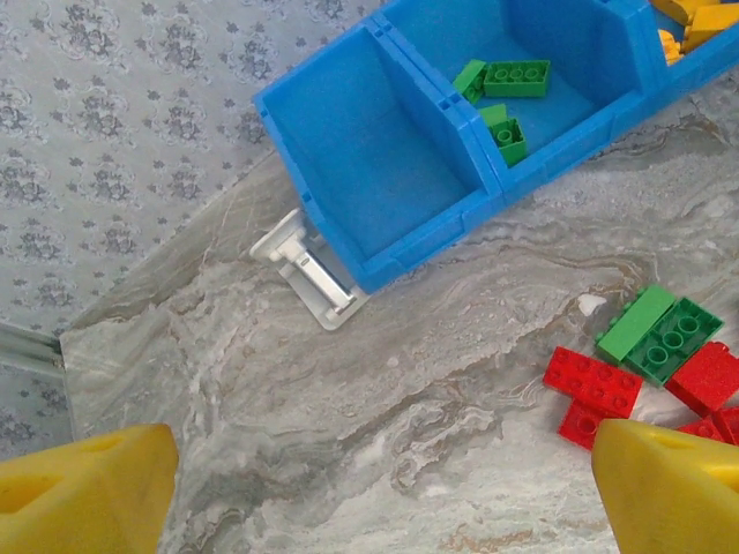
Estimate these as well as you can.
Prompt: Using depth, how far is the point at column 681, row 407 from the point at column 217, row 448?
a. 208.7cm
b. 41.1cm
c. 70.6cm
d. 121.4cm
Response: b

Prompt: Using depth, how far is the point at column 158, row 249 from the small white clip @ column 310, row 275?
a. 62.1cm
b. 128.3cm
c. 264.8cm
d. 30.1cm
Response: d

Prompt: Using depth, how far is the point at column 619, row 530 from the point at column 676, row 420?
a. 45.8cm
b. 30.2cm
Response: b

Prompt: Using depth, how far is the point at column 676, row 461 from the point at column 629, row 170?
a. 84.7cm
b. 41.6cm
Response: b

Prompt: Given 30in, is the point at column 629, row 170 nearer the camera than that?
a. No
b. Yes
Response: b

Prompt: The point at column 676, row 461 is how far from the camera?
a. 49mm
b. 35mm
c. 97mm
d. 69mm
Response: d

